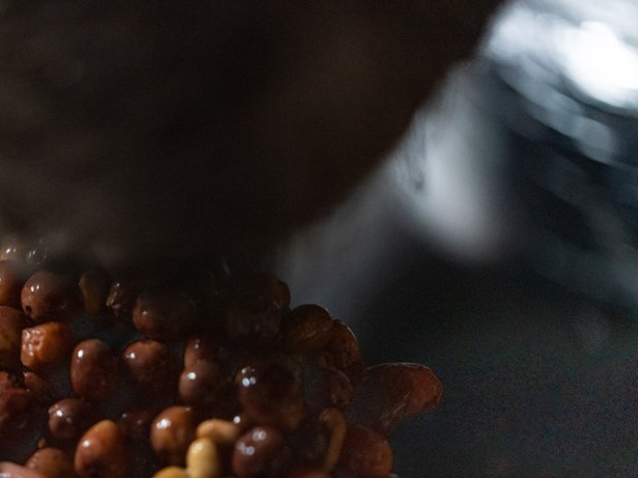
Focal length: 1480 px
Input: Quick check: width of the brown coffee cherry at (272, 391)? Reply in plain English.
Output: The real width of the brown coffee cherry at (272, 391) is roughly 0.5 inches.
